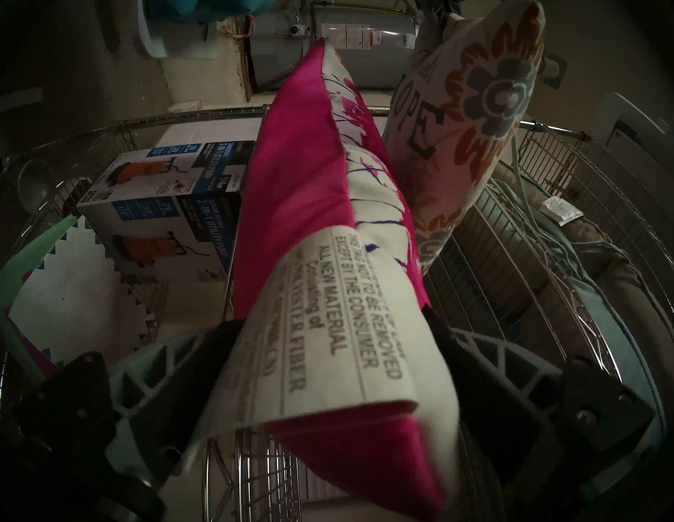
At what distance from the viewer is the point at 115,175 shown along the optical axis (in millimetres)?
441

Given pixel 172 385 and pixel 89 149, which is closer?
pixel 172 385

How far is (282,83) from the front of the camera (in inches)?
73.50

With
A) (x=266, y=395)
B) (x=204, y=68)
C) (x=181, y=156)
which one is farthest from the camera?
(x=204, y=68)

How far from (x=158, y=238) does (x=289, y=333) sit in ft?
1.685

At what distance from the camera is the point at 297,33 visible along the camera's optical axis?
153.1 centimetres

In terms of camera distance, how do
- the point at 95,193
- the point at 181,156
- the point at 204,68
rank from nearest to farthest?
the point at 95,193 < the point at 181,156 < the point at 204,68

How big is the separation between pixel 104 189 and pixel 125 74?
130.6cm

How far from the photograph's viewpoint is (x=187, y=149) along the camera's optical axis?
0.506 meters

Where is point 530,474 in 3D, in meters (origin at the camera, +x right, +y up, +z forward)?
(0.042, -0.046, 0.043)

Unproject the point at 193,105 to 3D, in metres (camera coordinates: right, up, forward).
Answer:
(-1.046, 1.134, 1.677)

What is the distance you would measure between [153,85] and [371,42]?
155.4cm

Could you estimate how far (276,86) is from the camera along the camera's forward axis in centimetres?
190.1

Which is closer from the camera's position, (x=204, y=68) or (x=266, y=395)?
(x=266, y=395)

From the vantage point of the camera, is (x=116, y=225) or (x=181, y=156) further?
(x=181, y=156)

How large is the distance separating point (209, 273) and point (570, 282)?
620 millimetres

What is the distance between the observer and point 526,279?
342 mm

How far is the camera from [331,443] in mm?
66

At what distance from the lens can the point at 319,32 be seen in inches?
62.85

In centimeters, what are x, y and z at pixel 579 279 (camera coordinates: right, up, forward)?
(31.7, -2.6, 29.0)

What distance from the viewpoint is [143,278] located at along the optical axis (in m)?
0.539

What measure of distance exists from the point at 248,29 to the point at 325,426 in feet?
7.196

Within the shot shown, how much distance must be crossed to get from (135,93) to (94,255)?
144.9 centimetres
